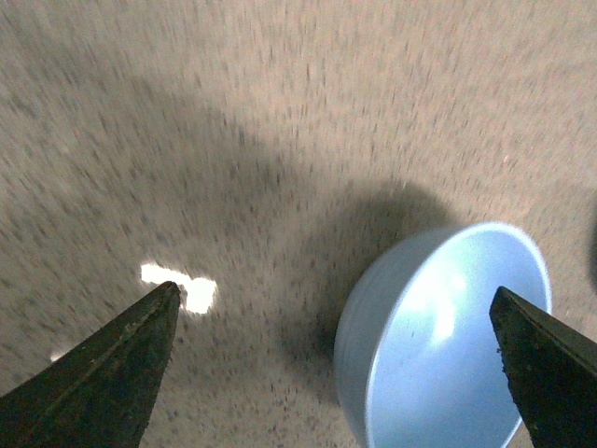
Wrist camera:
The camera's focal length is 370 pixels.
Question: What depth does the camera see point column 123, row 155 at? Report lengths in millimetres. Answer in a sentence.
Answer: The z-distance from the camera to point column 123, row 155 is 127 millimetres.

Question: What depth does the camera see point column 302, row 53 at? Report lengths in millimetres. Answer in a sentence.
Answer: The z-distance from the camera to point column 302, row 53 is 159 millimetres.

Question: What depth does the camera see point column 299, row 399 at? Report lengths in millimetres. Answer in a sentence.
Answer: The z-distance from the camera to point column 299, row 399 is 180 millimetres.

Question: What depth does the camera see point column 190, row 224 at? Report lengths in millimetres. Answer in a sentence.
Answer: The z-distance from the camera to point column 190, row 224 is 144 millimetres.

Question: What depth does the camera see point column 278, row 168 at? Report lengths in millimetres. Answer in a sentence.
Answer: The z-distance from the camera to point column 278, row 168 is 160 millimetres.

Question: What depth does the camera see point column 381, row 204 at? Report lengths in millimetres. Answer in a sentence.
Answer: The z-distance from the camera to point column 381, row 204 is 194 millimetres.

